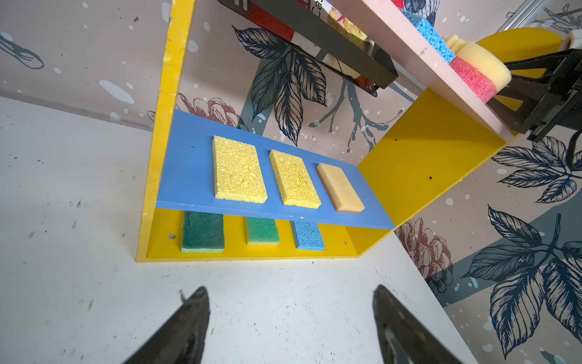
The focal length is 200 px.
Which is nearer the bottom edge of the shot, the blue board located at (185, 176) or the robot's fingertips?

The robot's fingertips

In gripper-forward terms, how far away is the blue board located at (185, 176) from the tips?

19.2 centimeters

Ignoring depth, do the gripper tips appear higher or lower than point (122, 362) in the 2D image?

Higher

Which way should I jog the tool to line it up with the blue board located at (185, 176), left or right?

Left

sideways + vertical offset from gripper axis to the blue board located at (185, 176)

14.4 centimeters left and 3.9 centimeters down

